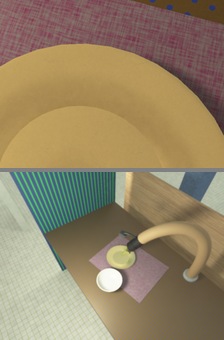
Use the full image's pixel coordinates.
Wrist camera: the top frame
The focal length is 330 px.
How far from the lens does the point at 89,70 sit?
24.3cm

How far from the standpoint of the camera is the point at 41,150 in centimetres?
23.0

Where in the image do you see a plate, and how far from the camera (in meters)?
(82, 159), 0.232 meters

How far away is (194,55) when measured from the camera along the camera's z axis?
0.27 metres

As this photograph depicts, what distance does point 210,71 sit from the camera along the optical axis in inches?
10.52

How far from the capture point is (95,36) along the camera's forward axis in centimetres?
26.5
